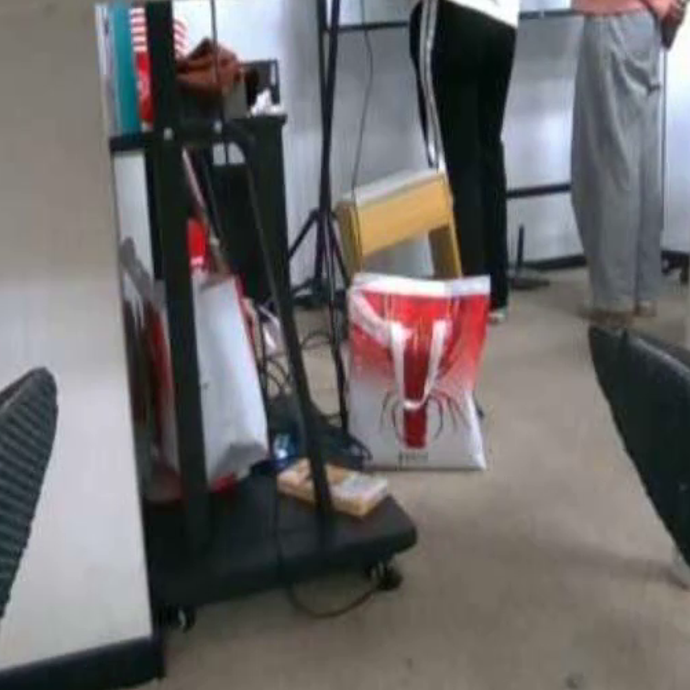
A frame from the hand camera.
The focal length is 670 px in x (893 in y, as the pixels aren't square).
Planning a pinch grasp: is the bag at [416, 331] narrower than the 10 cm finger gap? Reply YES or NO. NO
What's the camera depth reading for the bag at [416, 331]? approximately 138 cm
